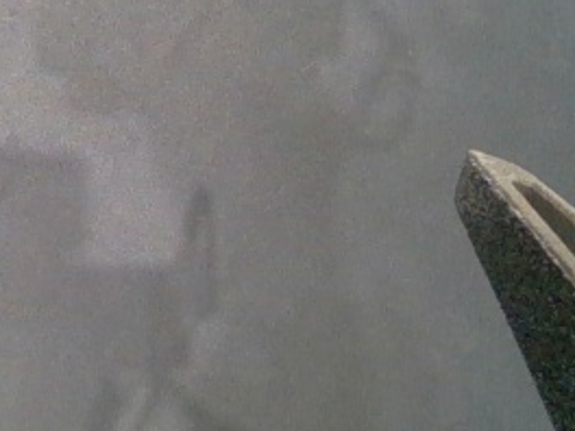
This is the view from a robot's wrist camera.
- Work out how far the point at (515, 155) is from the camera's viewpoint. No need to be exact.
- 14 inches
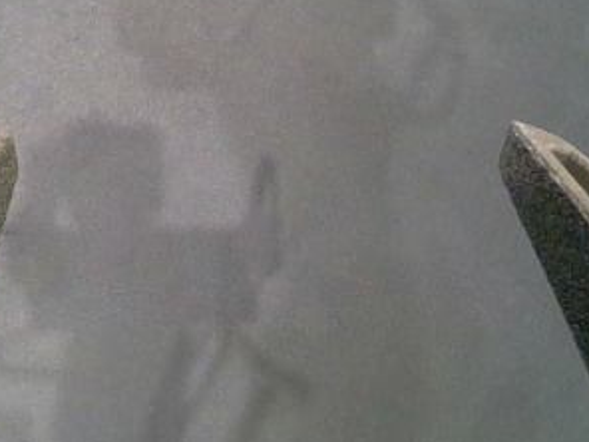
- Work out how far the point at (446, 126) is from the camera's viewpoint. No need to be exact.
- 13 inches
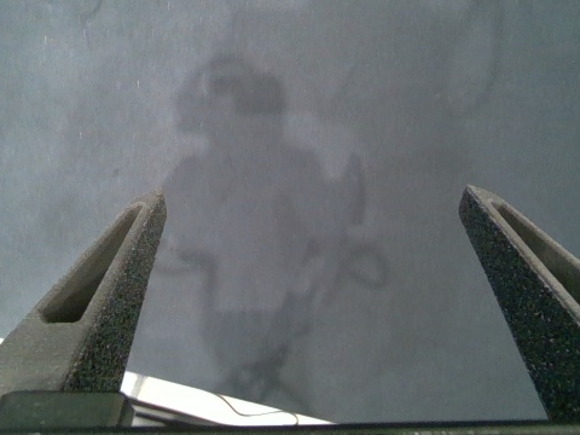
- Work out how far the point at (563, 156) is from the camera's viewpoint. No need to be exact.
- 10 inches
